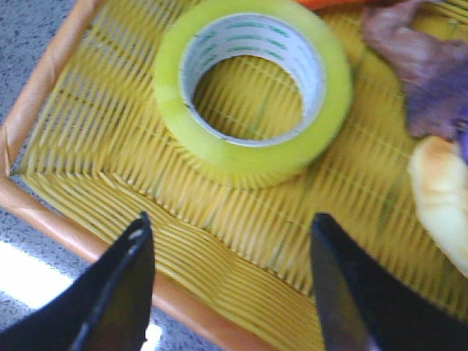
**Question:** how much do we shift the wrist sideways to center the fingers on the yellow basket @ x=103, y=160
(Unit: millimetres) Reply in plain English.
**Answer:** The lateral move that lines the hand up with the yellow basket @ x=103, y=160 is 75 mm to the left.

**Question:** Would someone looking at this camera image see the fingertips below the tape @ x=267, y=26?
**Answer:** Yes.

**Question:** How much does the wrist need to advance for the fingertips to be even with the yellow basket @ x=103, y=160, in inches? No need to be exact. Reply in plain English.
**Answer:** The along-axis distance from the fingertips to the yellow basket @ x=103, y=160 works out to 6 in.

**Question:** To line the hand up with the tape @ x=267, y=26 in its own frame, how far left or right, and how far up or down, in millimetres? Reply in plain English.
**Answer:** In gripper coordinates, pointing the fingers straight at the tape @ x=267, y=26 calls for a shift of 26 mm to the right and 36 mm up.

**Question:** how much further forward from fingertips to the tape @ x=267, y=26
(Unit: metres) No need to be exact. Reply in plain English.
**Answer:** Moving straight along its axis, the tool tip reaches the level of the tape @ x=267, y=26 after 0.17 m.

